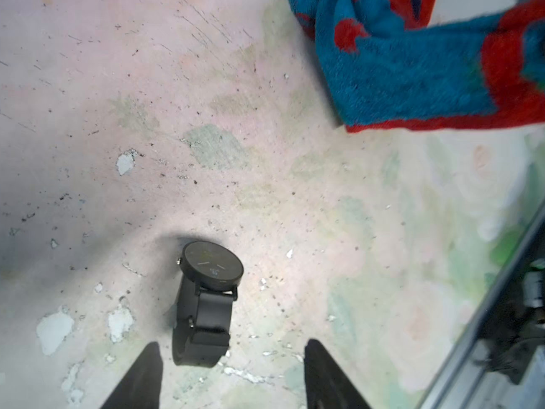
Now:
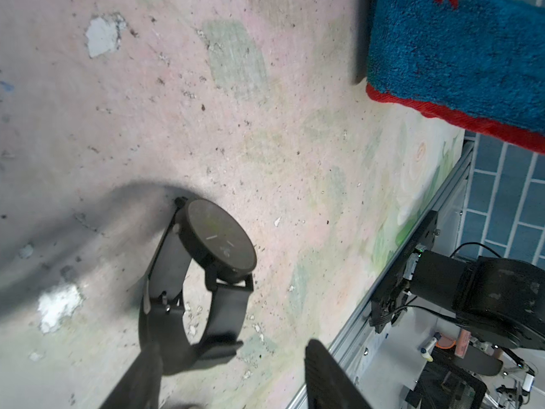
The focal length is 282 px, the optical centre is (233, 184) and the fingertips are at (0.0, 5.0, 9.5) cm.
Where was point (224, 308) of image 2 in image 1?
[207, 307]
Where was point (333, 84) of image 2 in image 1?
[312, 132]
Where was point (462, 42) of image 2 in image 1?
[378, 71]
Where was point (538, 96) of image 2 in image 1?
[456, 86]
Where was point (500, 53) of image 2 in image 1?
[403, 70]
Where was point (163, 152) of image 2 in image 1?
[173, 216]
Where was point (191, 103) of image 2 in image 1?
[186, 182]
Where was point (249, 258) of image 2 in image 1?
[235, 273]
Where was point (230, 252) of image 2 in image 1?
[219, 272]
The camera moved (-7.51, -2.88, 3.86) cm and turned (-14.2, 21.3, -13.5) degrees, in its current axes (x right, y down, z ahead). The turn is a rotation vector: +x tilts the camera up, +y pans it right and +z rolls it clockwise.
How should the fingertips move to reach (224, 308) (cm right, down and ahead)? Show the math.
Match in image 1: (207, 307)
Lens distortion: small
With the camera's turn undone = (207, 307) rotated by (14.2, -21.3, 13.5) degrees = (76, 218)
Disparity in x = 76 - 224 = -148 px
Pixels from centre = 76 - 233 = -157 px
Depth = (focal length * move right - pixels from centre * move ahead) / disparity = (282 * (-7.51) - (-157) * 3.86) / (-148) = (-2117.82 - (-606.02)) / (-148) = -1511.8 / (-148) = 10.2 cm
Right of the camera ≈ -0.3 cm
Down from the camera ≈ 4.2 cm
Offset = (right, down, depth) - fingertips = (-0.3, 4.2, 10.2) - (0.0, 5.0, 9.5) = (-0.3, -0.8, 0.7) cm
Would the fingertips close on that exact spot? maybe
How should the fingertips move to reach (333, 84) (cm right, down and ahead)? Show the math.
Match in image 1: (312, 132)
Lens distortion: small
With the camera's turn undone = (312, 132) rotated by (14.2, -21.3, 13.5) degrees = (226, 67)
Disparity in x = 226 - 333 = -107 px
Pixels from centre = 226 - 233 = -7 px
Depth = (focal length * move right - pixels from centre * move ahead) / disparity = (282 * (-7.51) - (-7) * 3.86) / (-107) = (-2117.82 - (-27.02)) / (-107) = -2090.8 / (-107) = 19.5 cm
Right of the camera ≈ 6.9 cm
Down from the camera ≈ -6.5 cm
Offset = (right, down, depth) - fingertips = (6.9, -6.5, 19.5) - (0.0, 5.0, 9.5) = (6.9, -11.5, 10.0) cm
Would the fingertips close on that exact spot? no
